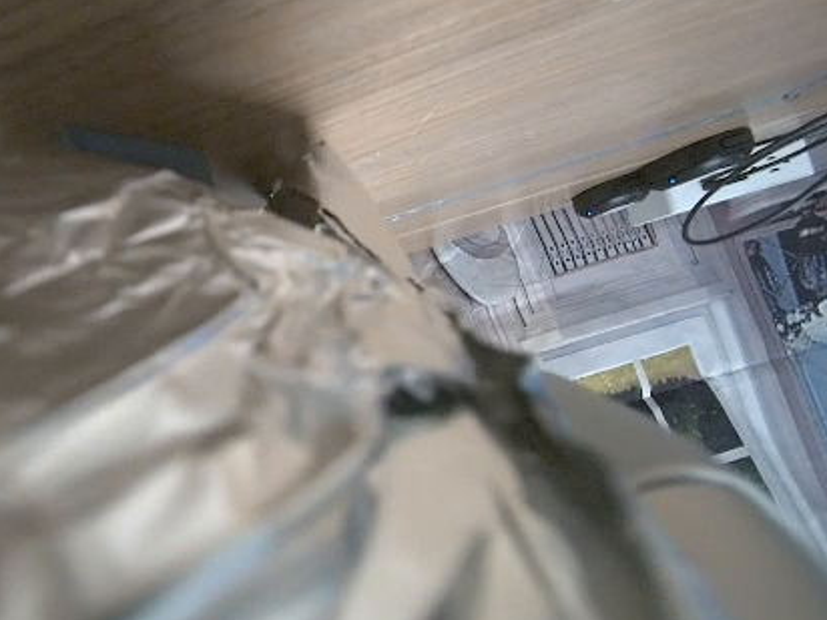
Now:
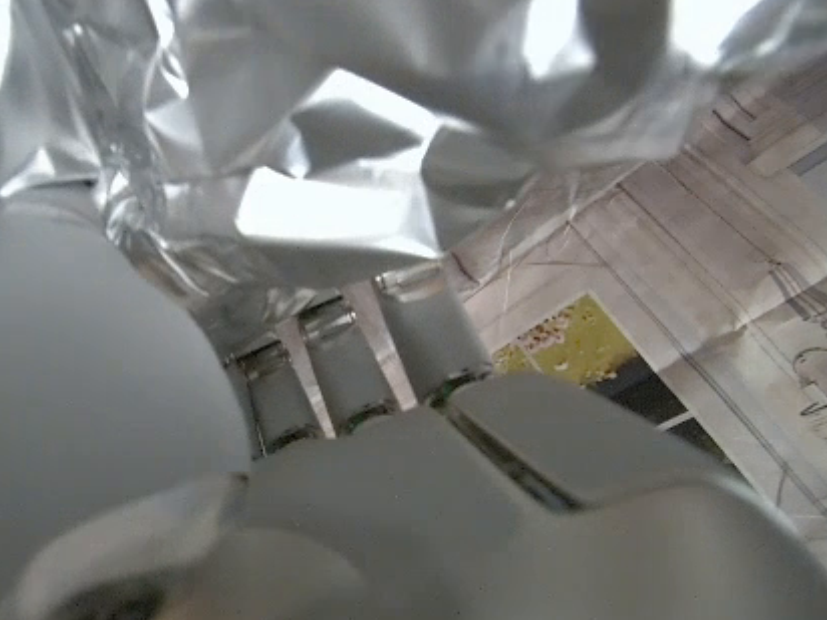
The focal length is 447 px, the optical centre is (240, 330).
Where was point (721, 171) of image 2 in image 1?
[505, 340]
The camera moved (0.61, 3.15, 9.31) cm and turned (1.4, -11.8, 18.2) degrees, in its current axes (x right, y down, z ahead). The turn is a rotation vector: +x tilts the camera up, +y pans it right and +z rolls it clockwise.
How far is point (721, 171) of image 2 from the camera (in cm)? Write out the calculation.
In image 1: (505, 340)
Lens distortion: small, but non-square pixels can throw off triangulation
Depth ≈ 39.9 cm
